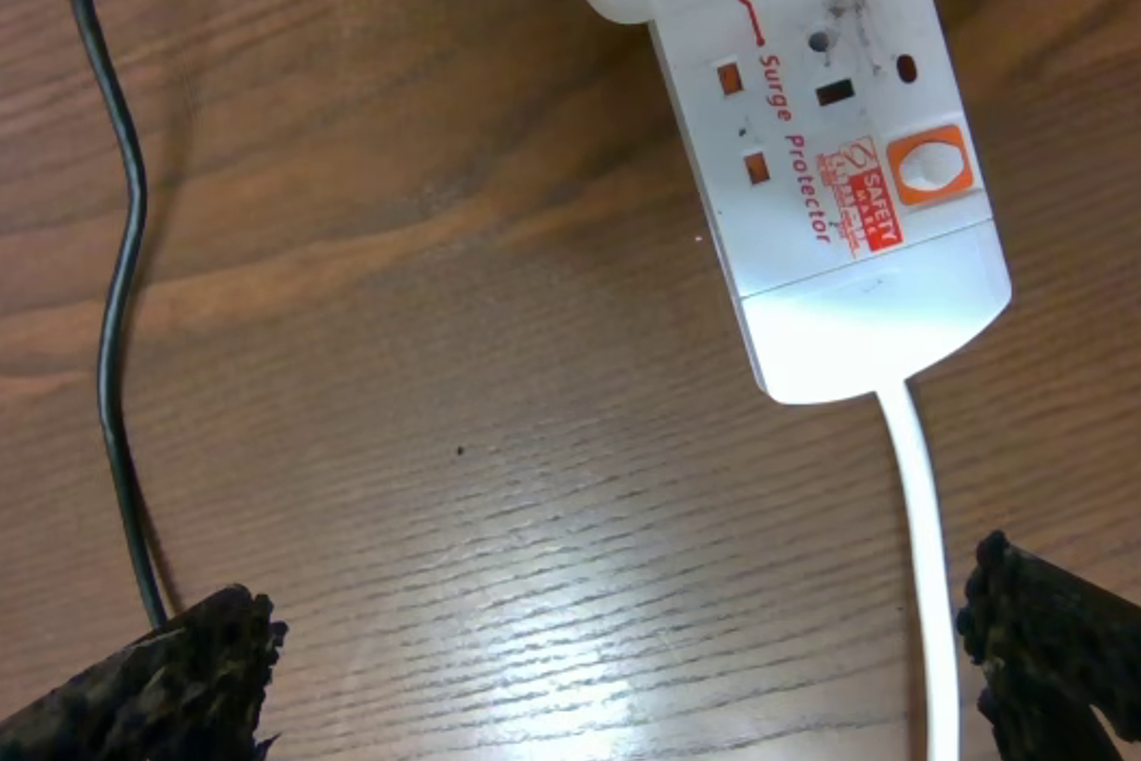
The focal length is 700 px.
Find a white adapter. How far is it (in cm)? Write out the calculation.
Pixel: (809, 78)
Endpoints: (758, 377), (1004, 267)
Apparent size = √((1004 − 758)² + (377 − 267)²) = 269 px
Actual size ≈ 6.5 cm
Depth = focal length × actual size / apparent size = 700 × 6.5 / 269 = 16.9 cm
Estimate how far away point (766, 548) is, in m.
0.203
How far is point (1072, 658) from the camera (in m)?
0.073
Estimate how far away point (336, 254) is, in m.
0.207
